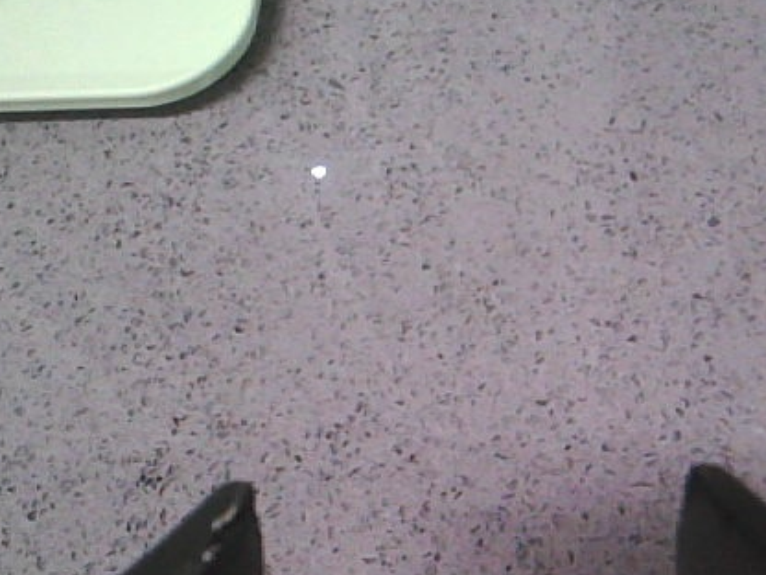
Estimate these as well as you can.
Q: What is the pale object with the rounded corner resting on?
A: The speckled surface
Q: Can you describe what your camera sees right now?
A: I'm looking down at a speckled, pinkish-grey surface that is mostly empty, with a small bright spot on it. Part of a pale object with a rounded corner shows at the top left. Dark, blurry shapes that look like my gripper's fingers are at the bottom left and bottom right.
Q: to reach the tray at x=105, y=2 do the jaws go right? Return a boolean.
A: False
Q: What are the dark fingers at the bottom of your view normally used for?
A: Gripping and holding objects
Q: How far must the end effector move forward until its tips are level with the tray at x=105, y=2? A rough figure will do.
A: 227 millimeters
